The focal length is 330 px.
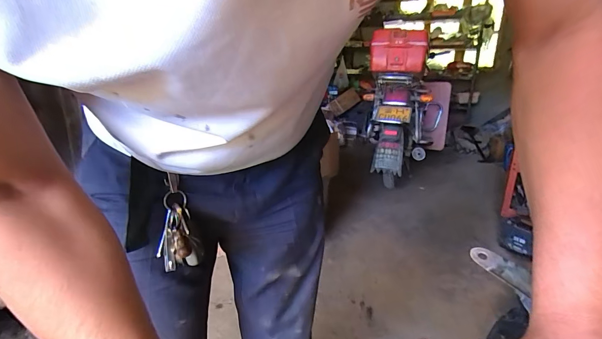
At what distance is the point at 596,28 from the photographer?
0.831ft

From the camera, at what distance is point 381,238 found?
2.045 metres

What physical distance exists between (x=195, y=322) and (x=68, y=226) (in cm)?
31.6

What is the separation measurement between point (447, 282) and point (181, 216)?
1.454 meters

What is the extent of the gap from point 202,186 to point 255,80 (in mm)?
313

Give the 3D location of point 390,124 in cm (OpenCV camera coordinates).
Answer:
(63.5, -31.9, 235.5)

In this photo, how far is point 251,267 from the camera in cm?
61.5

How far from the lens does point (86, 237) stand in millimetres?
294

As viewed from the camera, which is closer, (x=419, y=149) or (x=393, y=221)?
(x=393, y=221)

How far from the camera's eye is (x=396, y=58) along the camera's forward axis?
2107 mm

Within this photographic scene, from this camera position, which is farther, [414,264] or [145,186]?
[414,264]

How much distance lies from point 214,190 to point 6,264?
0.272 m

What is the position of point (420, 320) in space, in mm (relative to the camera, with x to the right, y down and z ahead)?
(473, 596, 1319)

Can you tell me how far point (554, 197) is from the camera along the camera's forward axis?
261mm

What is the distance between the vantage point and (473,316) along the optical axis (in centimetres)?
133.5

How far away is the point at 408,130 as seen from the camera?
2.468 metres

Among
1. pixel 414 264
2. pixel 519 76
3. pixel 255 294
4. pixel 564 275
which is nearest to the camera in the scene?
pixel 564 275

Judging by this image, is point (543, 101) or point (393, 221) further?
point (393, 221)

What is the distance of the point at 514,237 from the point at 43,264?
6.905 ft

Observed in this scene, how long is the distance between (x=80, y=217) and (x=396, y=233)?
2.010 meters

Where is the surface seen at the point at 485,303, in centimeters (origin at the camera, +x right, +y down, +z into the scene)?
(77.5, 56.4, 140.0)

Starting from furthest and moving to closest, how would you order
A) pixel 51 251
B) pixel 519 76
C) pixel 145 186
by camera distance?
pixel 145 186, pixel 519 76, pixel 51 251

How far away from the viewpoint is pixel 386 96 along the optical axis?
234.8 centimetres
